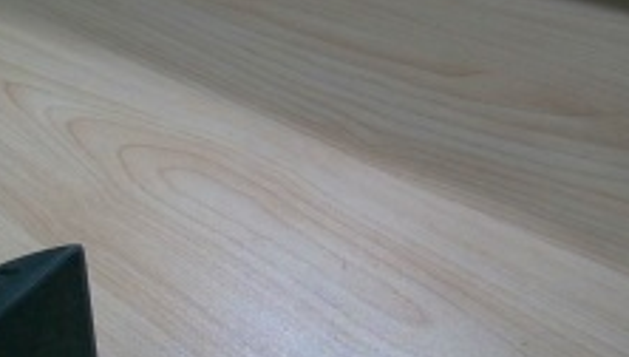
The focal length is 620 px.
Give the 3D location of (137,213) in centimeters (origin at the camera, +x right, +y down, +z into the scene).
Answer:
(-5.7, 1.2, 20.2)

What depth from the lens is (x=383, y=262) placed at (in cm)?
18.1

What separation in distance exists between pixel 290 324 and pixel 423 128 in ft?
0.353

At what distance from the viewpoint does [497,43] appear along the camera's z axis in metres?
0.300

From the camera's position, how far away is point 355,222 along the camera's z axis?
0.196 m

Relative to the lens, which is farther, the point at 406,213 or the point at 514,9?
the point at 514,9

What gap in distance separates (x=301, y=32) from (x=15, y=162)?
149 millimetres

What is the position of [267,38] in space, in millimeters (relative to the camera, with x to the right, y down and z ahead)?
(-22, -68, 306)

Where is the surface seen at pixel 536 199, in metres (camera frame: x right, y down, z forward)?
(0.074, 0.007, 0.204)

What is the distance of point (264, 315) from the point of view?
166 millimetres

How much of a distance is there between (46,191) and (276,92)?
10.0 cm

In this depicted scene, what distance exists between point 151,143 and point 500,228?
5.10 inches

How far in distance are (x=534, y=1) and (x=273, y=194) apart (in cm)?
21.4

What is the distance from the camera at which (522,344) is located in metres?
0.156

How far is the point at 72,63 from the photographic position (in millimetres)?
286

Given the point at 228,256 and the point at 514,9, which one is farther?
the point at 514,9

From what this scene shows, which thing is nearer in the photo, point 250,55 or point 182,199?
point 182,199

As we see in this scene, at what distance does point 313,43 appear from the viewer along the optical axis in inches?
11.82

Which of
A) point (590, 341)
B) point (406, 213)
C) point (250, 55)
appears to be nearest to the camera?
point (590, 341)

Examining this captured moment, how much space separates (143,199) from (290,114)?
0.071 m

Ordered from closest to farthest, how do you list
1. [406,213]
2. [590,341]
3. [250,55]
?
[590,341], [406,213], [250,55]

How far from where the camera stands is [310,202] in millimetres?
205

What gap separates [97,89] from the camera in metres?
0.269
